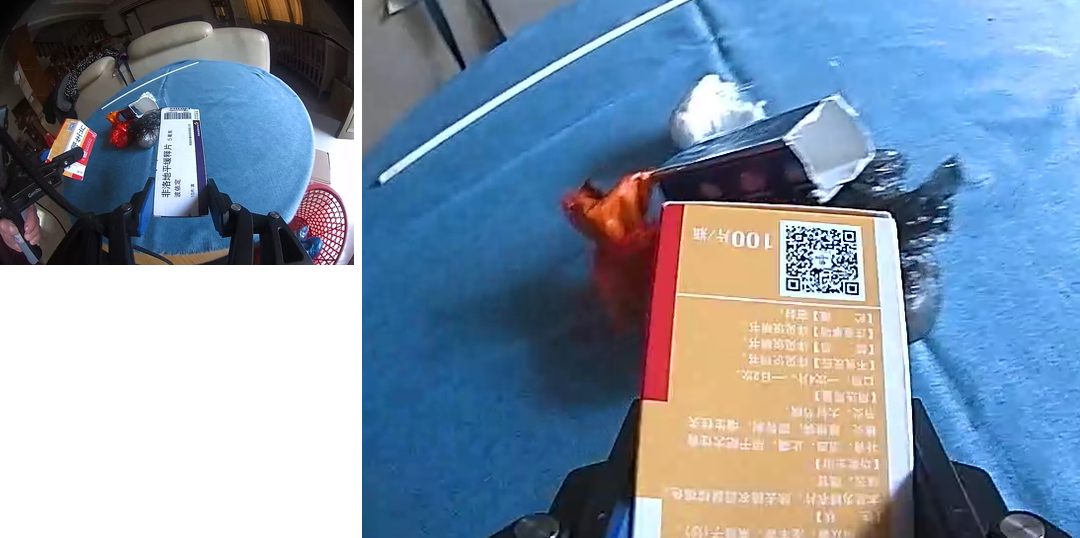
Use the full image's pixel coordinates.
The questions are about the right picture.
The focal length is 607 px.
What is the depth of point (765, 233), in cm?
11.5
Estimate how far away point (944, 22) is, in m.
0.49
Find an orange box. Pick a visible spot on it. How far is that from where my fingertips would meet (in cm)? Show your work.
Where the fingertips would meet: at (769, 417), depth ≈ 13.1 cm
Orange box: at (777, 422), depth ≈ 9.7 cm
Ahead = object depth − fingertip depth = 9.7 − 13.1 = -3.4 cm
Right of the fingertips ≈ 0.2 cm
Down from the fingertips ≈ -0.8 cm
Straight-line distance = √(ahead² + right² + down²) = √((-3.4)² + 0.2² + (-0.8)²) = 3.5 cm
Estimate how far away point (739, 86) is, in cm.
45.9
